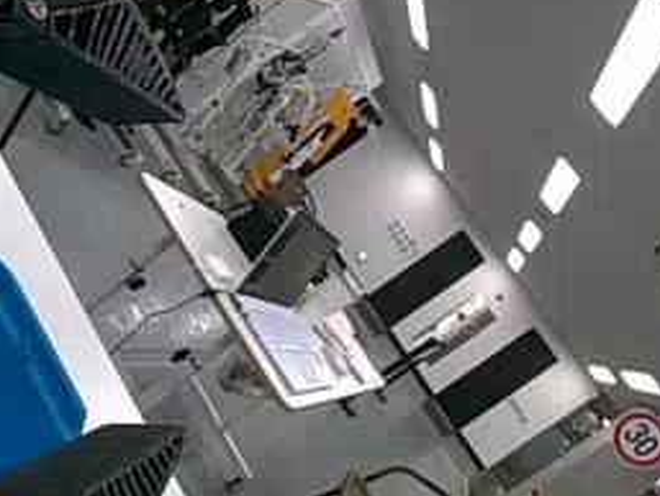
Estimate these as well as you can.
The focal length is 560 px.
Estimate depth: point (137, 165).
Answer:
3.63 meters
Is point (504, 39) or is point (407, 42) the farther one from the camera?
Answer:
Point (407, 42)
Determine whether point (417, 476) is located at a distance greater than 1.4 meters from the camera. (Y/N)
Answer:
Y
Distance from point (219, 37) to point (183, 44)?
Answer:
0.21 meters
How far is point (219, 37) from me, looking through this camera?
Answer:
3.34 meters
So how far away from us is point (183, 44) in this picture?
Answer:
3.32 meters
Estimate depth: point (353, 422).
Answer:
4.46 meters
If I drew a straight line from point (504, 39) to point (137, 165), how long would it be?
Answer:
2.89 meters
